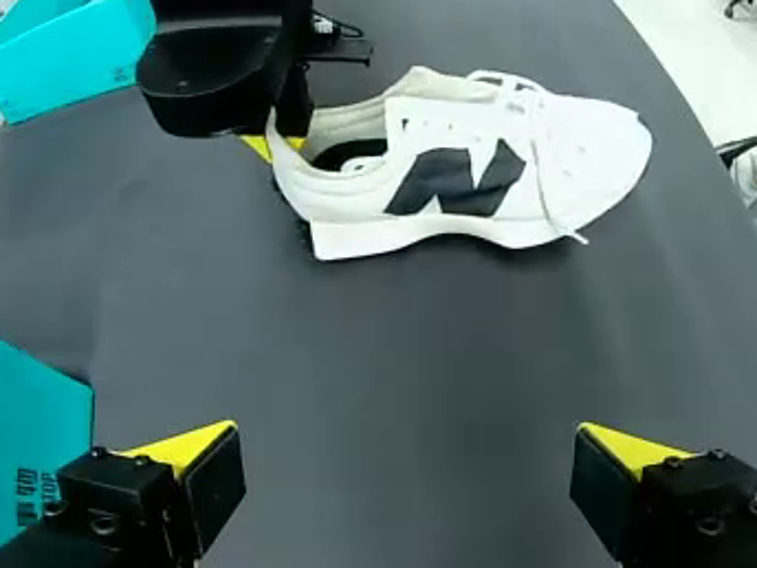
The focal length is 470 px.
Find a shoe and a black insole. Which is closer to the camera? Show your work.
Shoe: pixel (505, 161), depth ≈ 31.0 cm
Black insole: pixel (348, 146), depth ≈ 36.3 cm
Compare the depths: 31.0 < 36.3
Closer: shoe
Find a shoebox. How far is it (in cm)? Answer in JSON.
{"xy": [69, 45], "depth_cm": 42.6}
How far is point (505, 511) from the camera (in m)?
0.284
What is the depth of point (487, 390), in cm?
32.8
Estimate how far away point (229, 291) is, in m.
0.367
